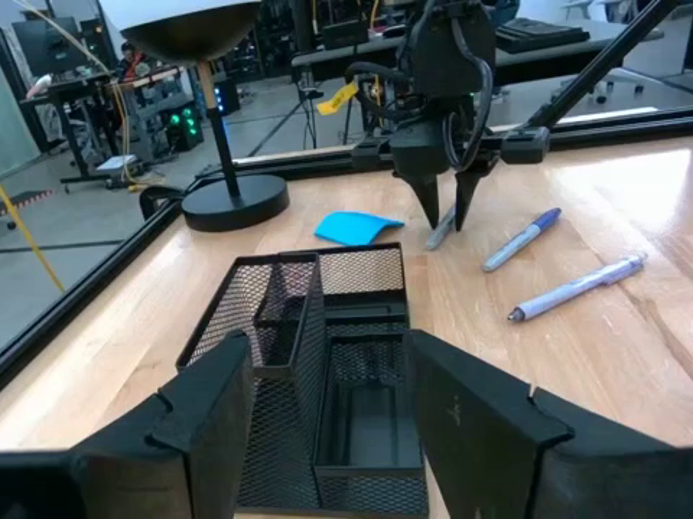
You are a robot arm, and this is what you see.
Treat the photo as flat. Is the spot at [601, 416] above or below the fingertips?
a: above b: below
b: below

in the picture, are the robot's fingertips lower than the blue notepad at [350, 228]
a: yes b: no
a: yes

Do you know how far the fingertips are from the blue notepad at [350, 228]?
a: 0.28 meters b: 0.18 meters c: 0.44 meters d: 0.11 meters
c: 0.44 meters

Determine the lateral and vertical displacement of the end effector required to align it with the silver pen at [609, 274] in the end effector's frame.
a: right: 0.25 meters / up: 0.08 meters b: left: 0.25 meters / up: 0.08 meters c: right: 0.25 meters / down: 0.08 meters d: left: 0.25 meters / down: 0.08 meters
c: right: 0.25 meters / down: 0.08 meters

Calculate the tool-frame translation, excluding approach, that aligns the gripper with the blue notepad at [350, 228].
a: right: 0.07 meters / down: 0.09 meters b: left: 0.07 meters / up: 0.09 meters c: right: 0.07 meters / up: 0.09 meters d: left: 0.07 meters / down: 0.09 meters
a: right: 0.07 meters / down: 0.09 meters

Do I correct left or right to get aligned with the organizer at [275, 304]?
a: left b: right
a: left

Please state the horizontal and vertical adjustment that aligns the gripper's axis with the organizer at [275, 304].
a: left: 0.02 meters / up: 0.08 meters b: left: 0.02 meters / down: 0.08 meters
b: left: 0.02 meters / down: 0.08 meters

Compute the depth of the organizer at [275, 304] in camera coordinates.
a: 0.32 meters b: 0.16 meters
a: 0.32 meters

